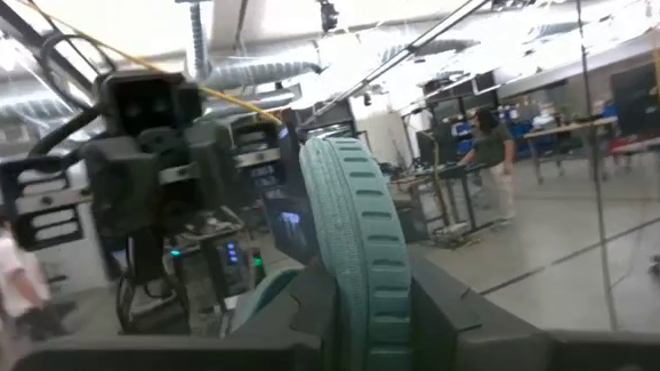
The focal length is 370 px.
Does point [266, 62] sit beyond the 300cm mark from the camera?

Yes

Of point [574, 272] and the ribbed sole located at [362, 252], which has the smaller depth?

The closer one is the ribbed sole located at [362, 252].

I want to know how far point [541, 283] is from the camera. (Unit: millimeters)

The camera is 3022mm from point [541, 283].

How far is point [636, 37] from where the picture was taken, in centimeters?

Looks like 481.7cm.

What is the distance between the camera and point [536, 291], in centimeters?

The depth is 292.0cm.

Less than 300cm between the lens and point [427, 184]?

No

